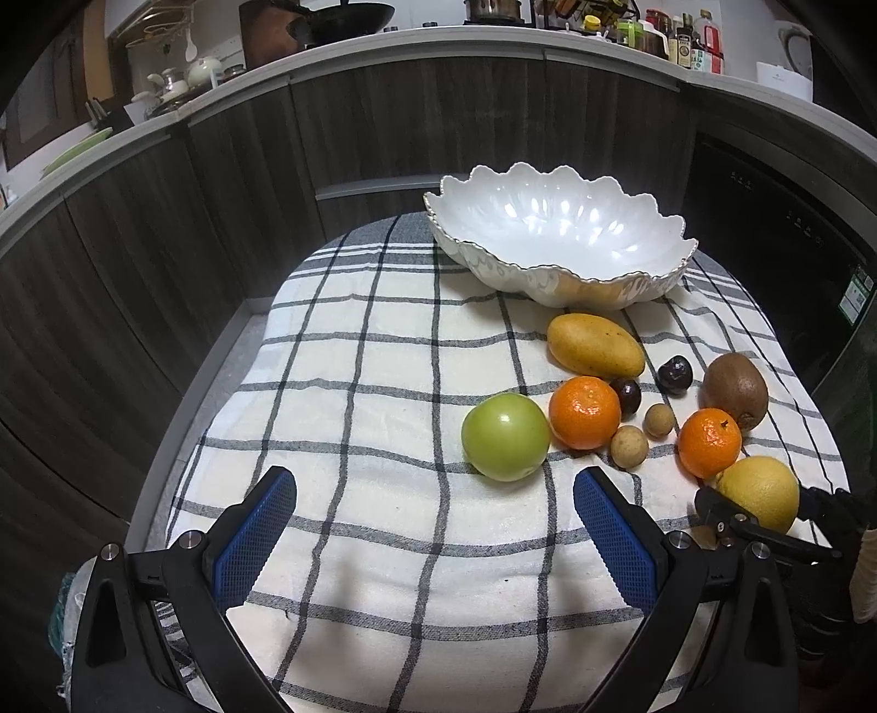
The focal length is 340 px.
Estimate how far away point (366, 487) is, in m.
0.187
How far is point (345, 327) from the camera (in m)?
0.286
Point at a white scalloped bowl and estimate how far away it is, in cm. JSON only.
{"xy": [562, 238], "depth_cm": 36.4}
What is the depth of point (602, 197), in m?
0.356
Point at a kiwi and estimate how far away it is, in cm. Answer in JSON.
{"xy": [723, 387], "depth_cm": 17.1}
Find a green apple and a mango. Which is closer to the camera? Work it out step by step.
Green apple: pixel (507, 431), depth ~ 16.0 cm
Mango: pixel (589, 345), depth ~ 21.2 cm
Compare the depths: 16.0 < 21.2
Closer to the camera: green apple
